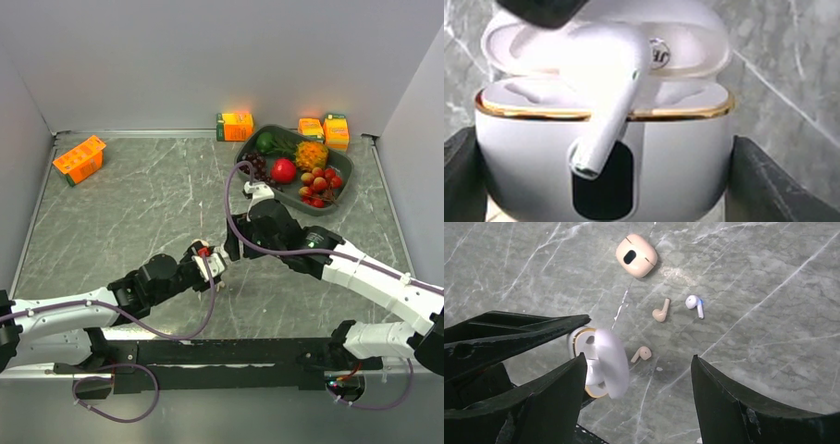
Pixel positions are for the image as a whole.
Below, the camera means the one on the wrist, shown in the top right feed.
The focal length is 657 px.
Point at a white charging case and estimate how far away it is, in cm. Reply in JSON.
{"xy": [606, 169], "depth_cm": 12.9}
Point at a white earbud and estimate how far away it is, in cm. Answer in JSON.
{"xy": [608, 105], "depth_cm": 12.5}
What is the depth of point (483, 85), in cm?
35.3
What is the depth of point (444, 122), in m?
0.351
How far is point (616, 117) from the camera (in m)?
0.125
